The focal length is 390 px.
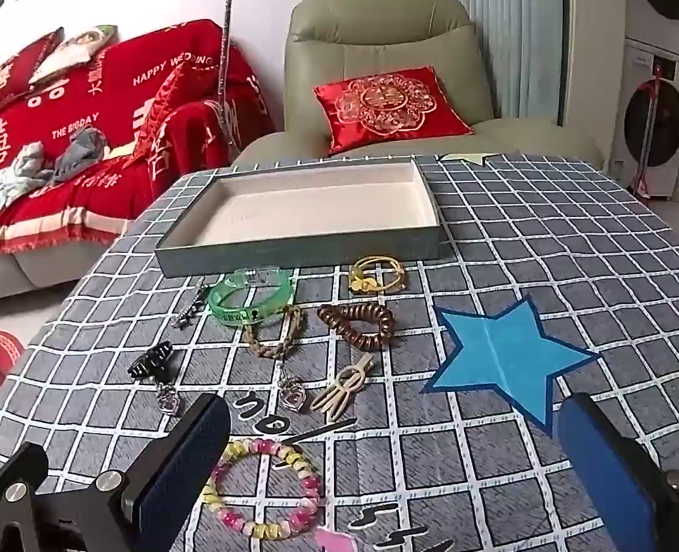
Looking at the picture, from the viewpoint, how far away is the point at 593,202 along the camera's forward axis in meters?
0.445

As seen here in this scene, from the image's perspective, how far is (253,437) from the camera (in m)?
0.225

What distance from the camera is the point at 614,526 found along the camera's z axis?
0.056 meters

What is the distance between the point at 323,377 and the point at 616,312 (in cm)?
25.0

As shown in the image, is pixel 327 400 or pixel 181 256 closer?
pixel 327 400

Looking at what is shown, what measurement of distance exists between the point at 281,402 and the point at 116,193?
114.2 centimetres

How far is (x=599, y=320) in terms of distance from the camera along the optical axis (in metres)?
0.267

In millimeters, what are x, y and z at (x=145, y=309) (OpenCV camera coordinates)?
(-194, 31, 351)

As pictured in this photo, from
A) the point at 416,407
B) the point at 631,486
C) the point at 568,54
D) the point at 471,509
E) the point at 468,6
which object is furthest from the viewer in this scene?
the point at 468,6

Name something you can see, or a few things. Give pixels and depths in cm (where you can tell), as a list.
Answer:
- yellow hair tie [378,276]
- pink-and-yellow bead bracelet [264,490]
- shallow grey tray [302,250]: 36.4 cm
- brown coil hair tie [357,326]
- beige hair clip [343,392]: 24.3 cm
- green bangle [251,293]

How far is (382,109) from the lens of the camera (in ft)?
3.512

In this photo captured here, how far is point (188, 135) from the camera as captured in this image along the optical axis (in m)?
0.997

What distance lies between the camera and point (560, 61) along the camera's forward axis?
1.038m

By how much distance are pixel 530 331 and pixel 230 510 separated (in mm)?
243

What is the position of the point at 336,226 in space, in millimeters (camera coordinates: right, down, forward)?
(-4, -55, 434)

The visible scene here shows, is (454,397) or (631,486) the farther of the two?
(454,397)

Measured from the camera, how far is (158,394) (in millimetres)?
257

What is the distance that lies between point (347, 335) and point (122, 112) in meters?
1.748
